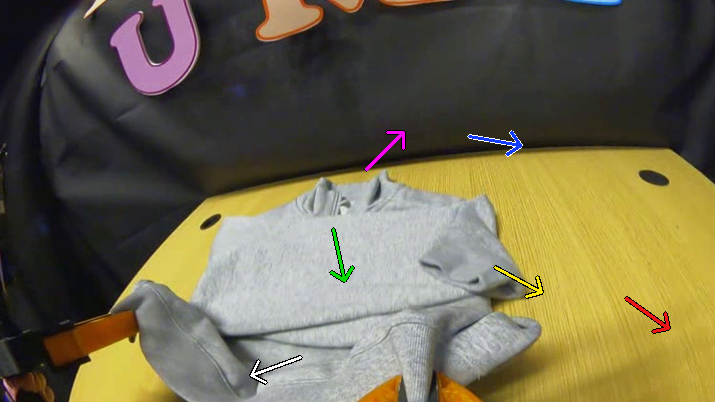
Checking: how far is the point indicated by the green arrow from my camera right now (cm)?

30.1

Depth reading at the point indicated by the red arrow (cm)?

13.3

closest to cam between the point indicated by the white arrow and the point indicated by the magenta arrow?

point indicated by the white arrow

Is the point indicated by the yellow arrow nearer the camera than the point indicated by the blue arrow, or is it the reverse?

point indicated by the yellow arrow

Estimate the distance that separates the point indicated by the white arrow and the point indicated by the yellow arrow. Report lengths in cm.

27.4

